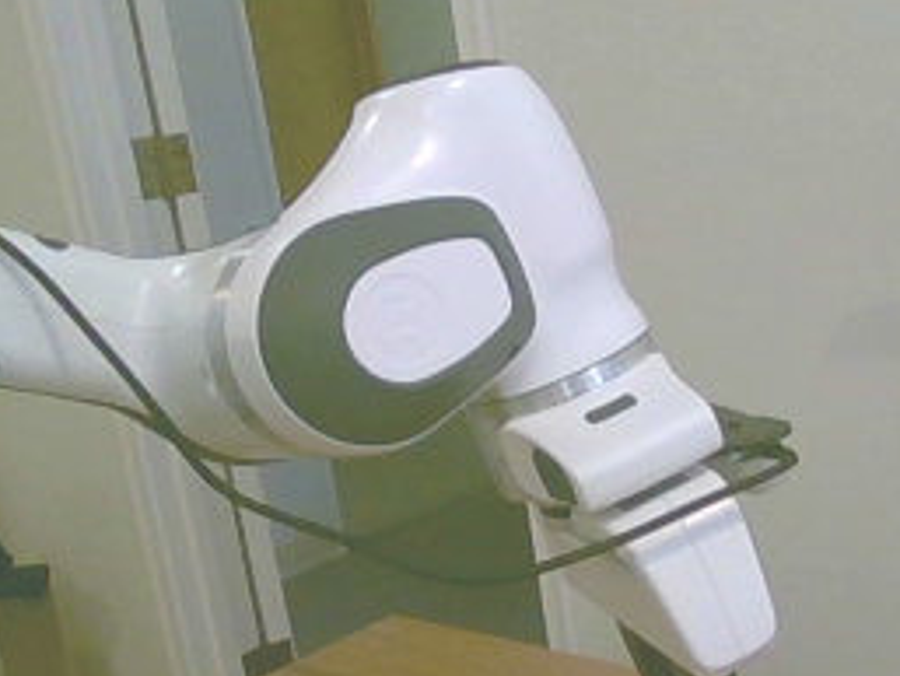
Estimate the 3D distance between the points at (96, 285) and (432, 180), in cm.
14.7
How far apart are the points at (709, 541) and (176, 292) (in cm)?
24.1
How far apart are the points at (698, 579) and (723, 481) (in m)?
0.04
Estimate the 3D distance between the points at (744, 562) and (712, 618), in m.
0.03
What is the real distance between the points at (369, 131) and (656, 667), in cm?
28.6
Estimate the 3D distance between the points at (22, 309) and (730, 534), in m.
0.29
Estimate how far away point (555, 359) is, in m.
0.56
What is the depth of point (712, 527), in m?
0.53
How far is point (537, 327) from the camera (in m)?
0.55
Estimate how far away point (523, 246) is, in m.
0.54
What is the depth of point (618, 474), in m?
0.52
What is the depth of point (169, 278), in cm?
57.5
